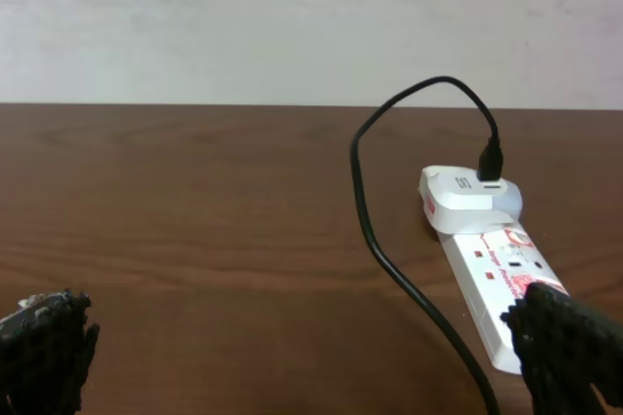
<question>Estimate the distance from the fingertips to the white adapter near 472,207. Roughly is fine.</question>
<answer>about 11 in</answer>
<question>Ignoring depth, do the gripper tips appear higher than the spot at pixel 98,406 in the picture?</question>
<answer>yes</answer>
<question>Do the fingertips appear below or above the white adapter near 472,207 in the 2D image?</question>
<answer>below</answer>
